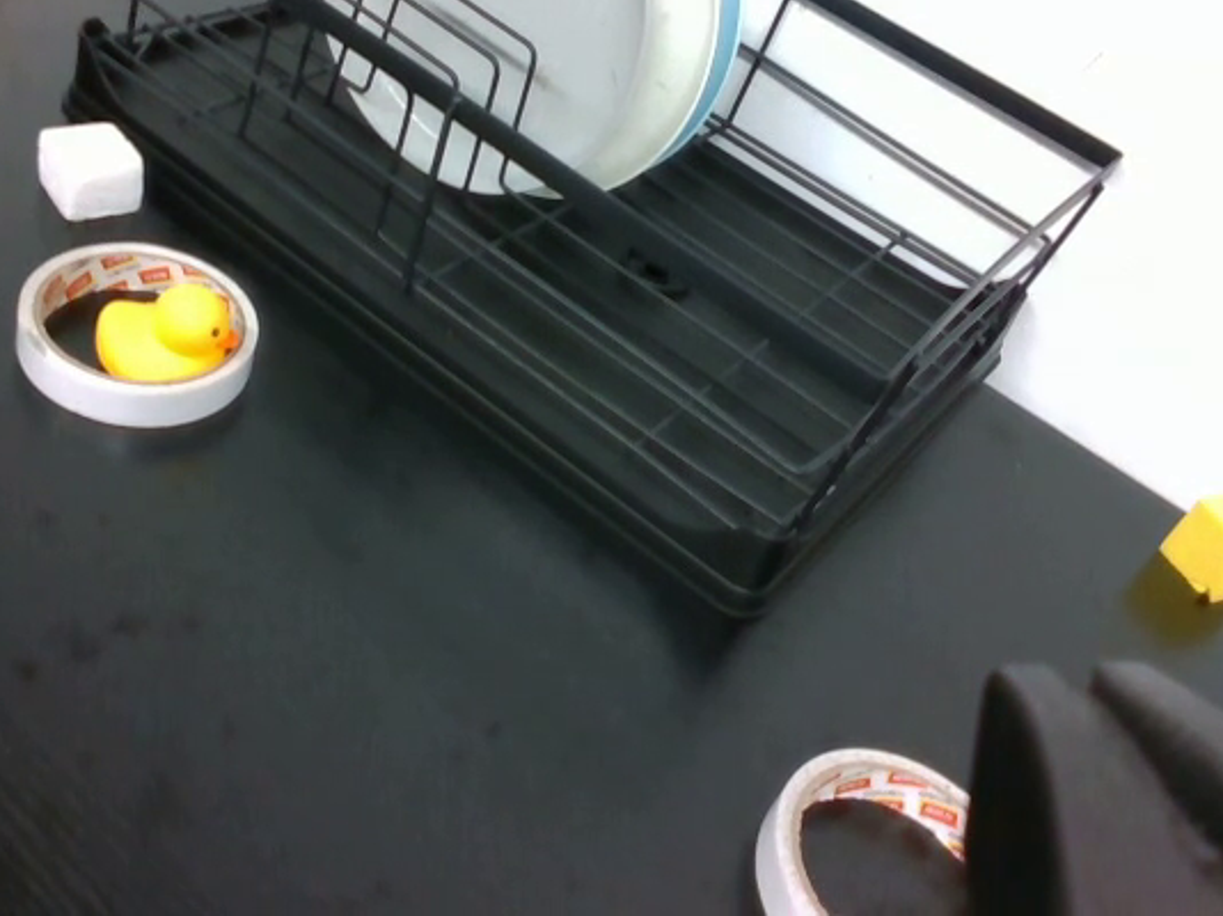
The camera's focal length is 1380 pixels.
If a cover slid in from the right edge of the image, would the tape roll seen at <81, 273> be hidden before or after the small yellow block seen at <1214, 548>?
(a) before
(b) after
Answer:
b
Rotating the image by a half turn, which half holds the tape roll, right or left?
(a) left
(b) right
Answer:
b
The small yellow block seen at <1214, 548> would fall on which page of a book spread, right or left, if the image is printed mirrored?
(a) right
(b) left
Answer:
b
